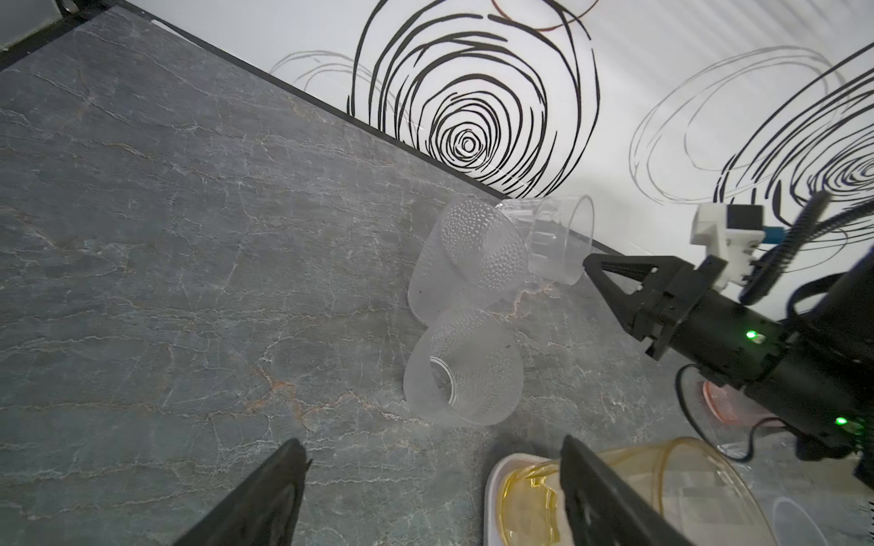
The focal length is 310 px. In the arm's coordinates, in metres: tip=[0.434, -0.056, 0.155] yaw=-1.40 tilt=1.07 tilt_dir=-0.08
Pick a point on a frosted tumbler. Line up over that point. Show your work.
Frosted tumbler: at (456, 387)
Where the gripper would land: (338, 469)
Gap right in the picture ≈ 0.090 m
Gap up in the picture ≈ 0.058 m
Picture right, in the arm's axes = (cos(yaw), sin(yaw)) = (cos(-1.40), sin(-1.40)) = (0.170, -0.985)
Picture up, in the arm's axes = (-sin(yaw), cos(yaw)) = (0.985, 0.170)
Move = gap right * picture right + gap up * picture up = 0.090 * (0.170, -0.985) + 0.058 * (0.985, 0.170) = (0.072, -0.079) m
New position = tip + move = (0.434, -0.056) + (0.072, -0.079) = (0.506, -0.135) m
Distance to move = sqrt(0.072^2 + (-0.079)^2) = 0.107 m
Lined up before moving (within 0.02 m)? 0.107 >= 0.02, so no
